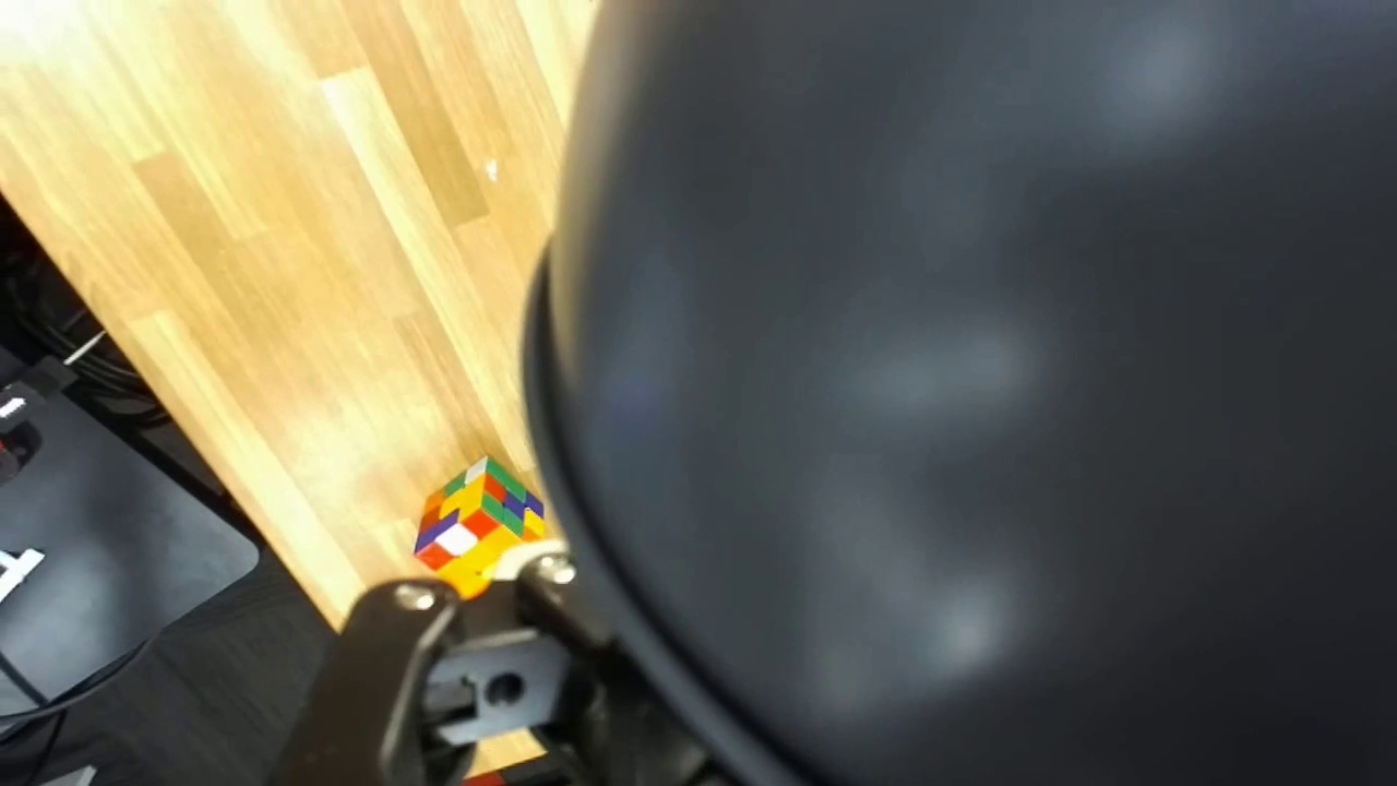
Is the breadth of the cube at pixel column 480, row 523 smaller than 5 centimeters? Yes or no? no
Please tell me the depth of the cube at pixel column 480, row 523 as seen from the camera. 48.5 centimeters
